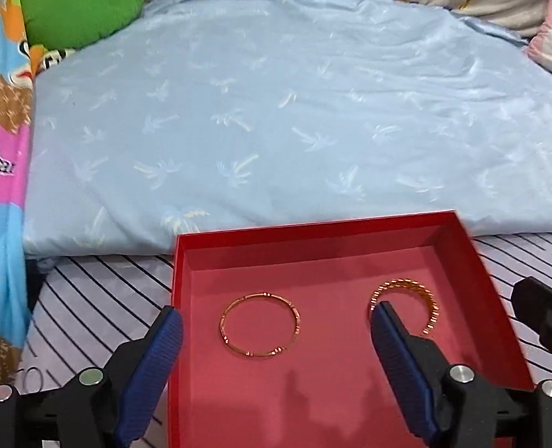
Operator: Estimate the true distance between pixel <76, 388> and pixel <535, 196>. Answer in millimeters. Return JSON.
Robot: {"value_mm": 440}
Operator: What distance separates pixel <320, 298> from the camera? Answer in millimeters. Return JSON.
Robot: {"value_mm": 272}
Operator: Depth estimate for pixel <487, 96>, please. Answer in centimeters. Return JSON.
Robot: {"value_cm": 46.7}
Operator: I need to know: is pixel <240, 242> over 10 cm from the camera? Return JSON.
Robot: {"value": true}
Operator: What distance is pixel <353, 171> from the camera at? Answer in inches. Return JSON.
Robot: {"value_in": 12.8}
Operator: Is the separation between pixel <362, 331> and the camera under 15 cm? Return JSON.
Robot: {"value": false}
